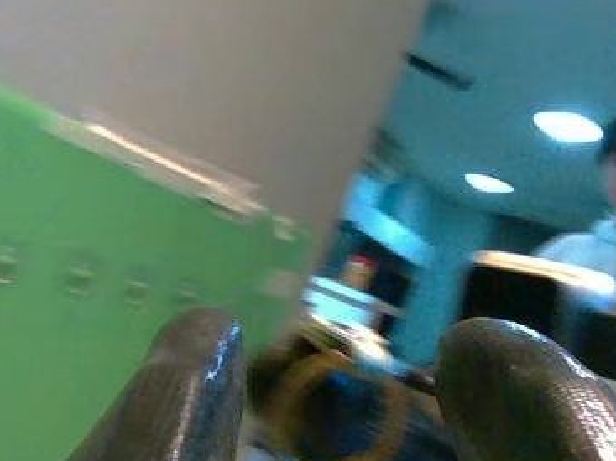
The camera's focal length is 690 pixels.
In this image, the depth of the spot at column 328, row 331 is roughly 6 inches.
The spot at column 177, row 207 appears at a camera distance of 31 inches.
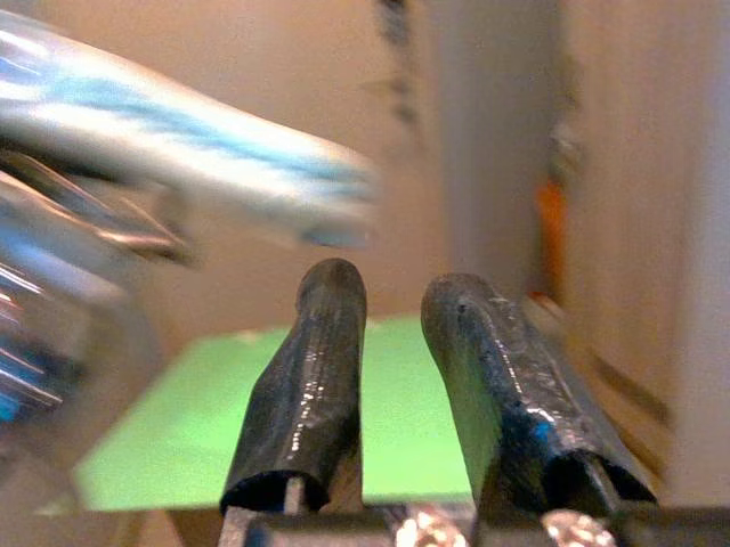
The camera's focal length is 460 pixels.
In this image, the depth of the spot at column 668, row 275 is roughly 33 inches.
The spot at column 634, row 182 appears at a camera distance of 34 inches.
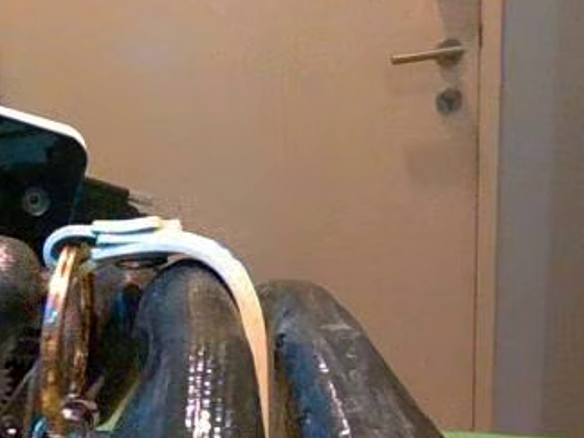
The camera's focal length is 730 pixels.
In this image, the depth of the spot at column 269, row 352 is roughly 3 inches.
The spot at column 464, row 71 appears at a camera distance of 55 inches.
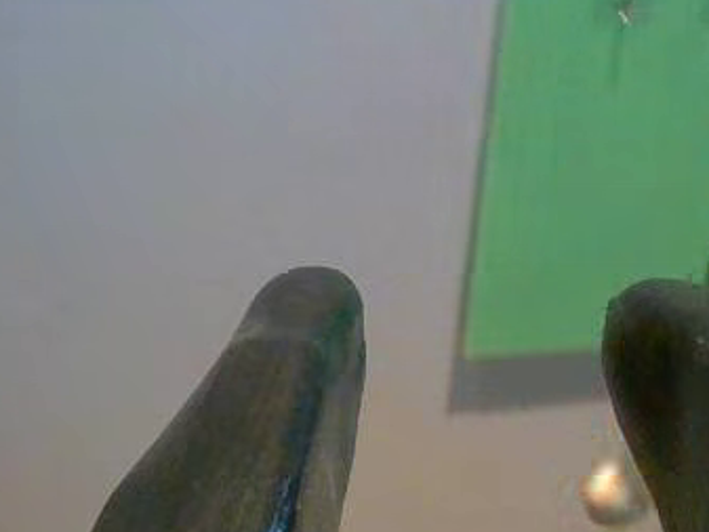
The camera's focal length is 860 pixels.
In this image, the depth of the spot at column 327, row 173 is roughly 22 inches.
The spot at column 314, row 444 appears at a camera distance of 3 inches.
